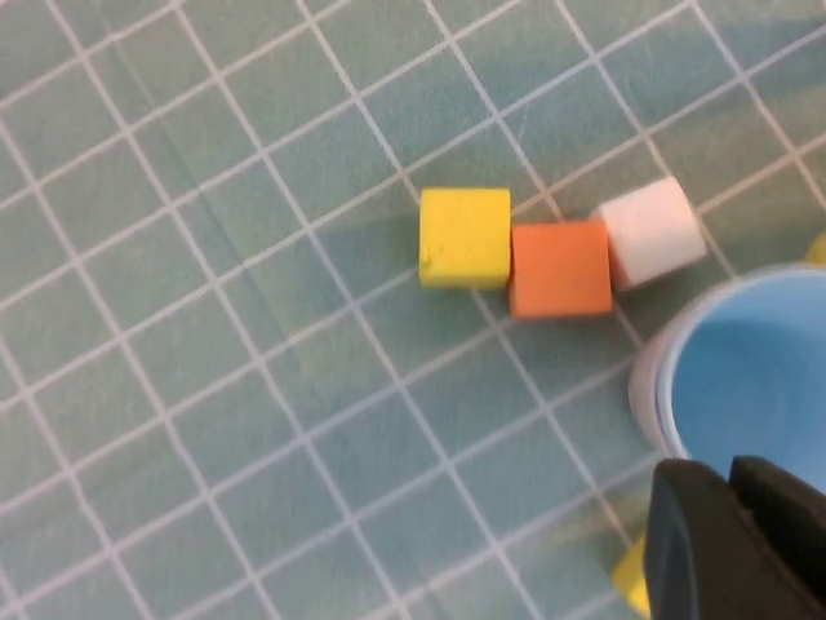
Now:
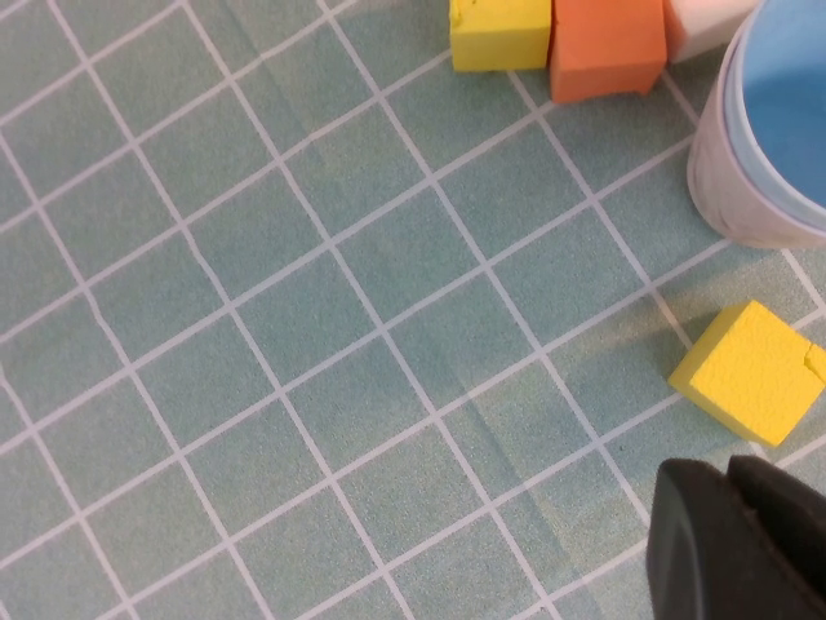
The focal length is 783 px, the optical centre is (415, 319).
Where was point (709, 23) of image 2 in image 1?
[649, 276]
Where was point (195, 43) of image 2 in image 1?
[183, 243]
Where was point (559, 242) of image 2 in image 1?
[514, 445]
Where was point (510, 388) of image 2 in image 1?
[467, 582]
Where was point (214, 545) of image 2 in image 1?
out of view
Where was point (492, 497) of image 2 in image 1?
out of view
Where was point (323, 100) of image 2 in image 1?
[302, 303]
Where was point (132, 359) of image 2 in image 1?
[113, 541]
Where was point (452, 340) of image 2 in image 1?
[415, 535]
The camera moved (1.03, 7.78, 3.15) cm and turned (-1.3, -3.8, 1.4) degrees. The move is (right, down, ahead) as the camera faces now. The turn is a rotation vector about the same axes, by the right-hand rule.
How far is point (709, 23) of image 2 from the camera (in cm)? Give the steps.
In image 1: (649, 276)
Lens distortion: small
With the camera's turn undone = (649, 276) rotated by (1.3, 3.8, -1.4) degrees = (706, 250)
Parallax in y = 250 − 23 = 227 px
Pixels from centre = 250 − 319 = -69 px
Depth = (focal length × move down − pixels from centre × move ahead) ÷ parallax = (783 × 7.78 − (-69) × 3.15) ÷ 227 = (6091.74 − (-217.35)) ÷ 227 = 6309.09 ÷ 227 = 27.8 cm
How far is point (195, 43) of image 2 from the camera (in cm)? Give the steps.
In image 1: (183, 243)
Lens distortion: small
With the camera's turn undone = (183, 243) rotated by (1.3, 3.8, -1.4) degrees = (236, 231)
Parallax in y = 231 − 43 = 188 px
Pixels from centre = 231 − 319 = -88 px
Depth = (focal length × move down − pixels from centre × move ahead) ÷ parallax = (783 × 7.78 − (-88) × 3.15) ÷ 188 = (6091.74 − (-277.2)) ÷ 188 = 6368.94 ÷ 188 = 33.9 cm
